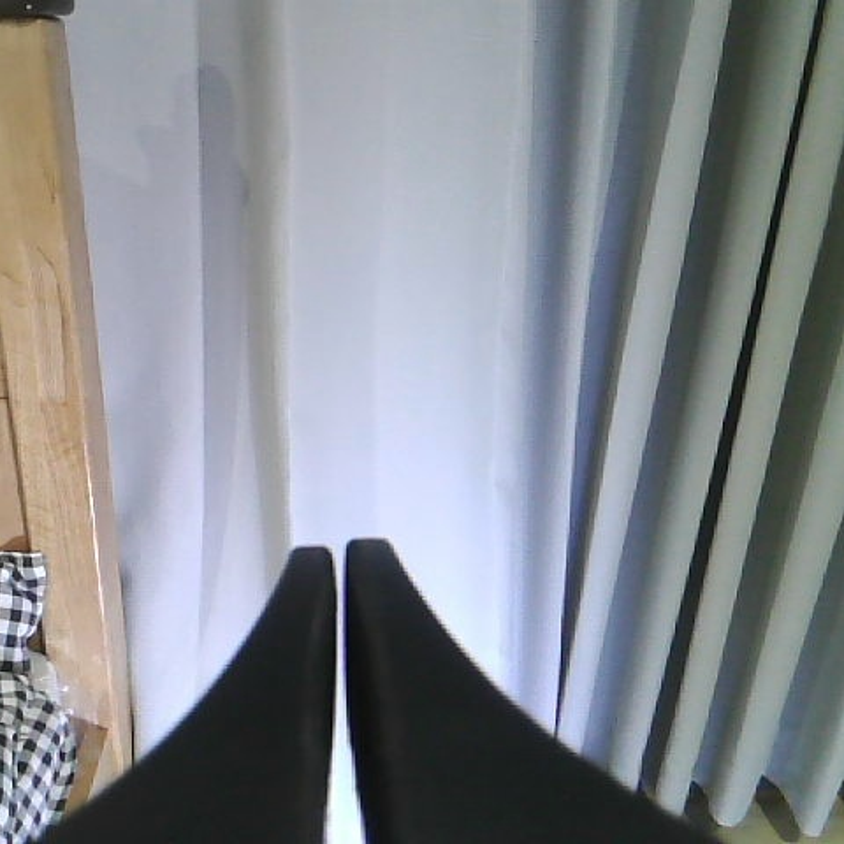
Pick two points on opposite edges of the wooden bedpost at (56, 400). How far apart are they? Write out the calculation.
True size: about 7.3 cm
Edges: (10, 406), (101, 396)
Size in the image = sqrt((101 - 10)^2 + (406 - 396)^2) = 92 px
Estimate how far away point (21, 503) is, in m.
0.756
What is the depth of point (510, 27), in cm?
73.6
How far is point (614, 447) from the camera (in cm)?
94.9
